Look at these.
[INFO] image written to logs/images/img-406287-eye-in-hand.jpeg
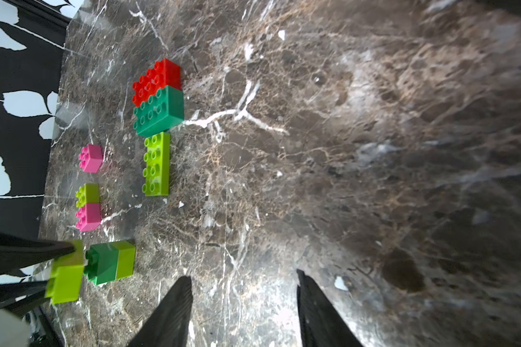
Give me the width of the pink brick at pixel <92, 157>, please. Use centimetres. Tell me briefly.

roughly 4.0 cm

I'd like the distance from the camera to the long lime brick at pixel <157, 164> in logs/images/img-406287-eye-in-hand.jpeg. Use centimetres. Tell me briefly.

It's 22.8 cm away.

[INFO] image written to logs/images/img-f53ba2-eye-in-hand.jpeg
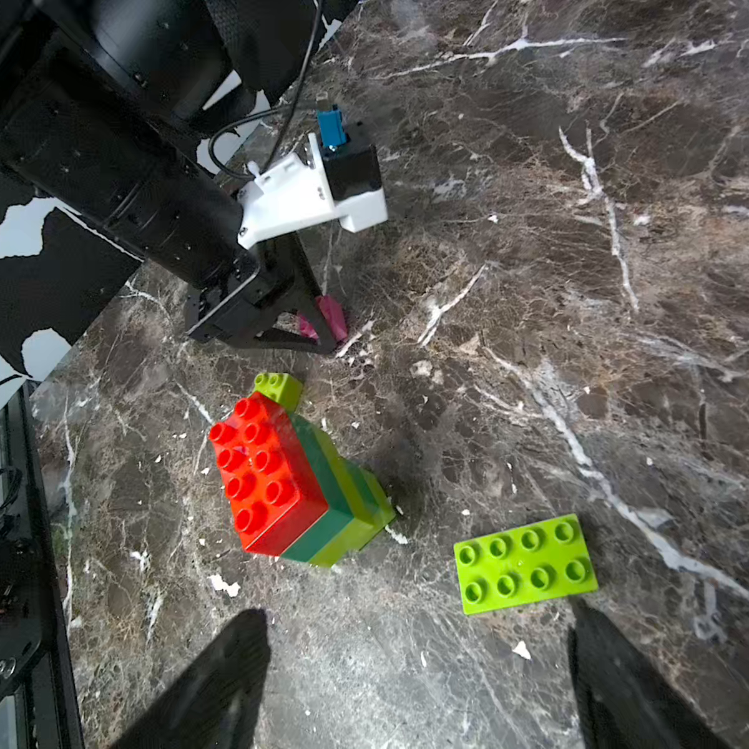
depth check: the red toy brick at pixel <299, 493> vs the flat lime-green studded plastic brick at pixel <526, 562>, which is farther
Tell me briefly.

The flat lime-green studded plastic brick is further.

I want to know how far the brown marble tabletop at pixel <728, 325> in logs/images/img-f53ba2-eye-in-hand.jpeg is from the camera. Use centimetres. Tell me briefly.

21.3 cm.

